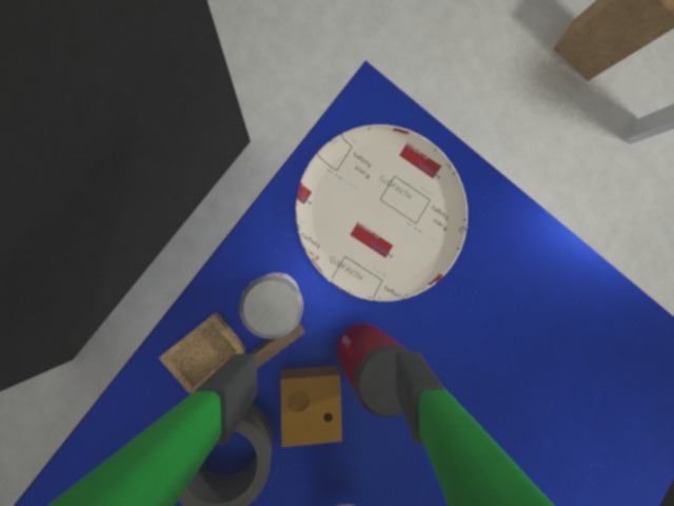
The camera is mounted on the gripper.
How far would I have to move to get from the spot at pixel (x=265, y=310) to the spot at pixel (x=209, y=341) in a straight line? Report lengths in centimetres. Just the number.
16
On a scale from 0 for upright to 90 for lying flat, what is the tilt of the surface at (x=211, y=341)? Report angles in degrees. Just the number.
90
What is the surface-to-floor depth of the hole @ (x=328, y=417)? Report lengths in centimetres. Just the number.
2
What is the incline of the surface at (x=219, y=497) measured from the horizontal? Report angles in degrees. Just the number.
90
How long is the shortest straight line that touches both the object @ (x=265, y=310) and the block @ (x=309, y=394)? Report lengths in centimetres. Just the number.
7
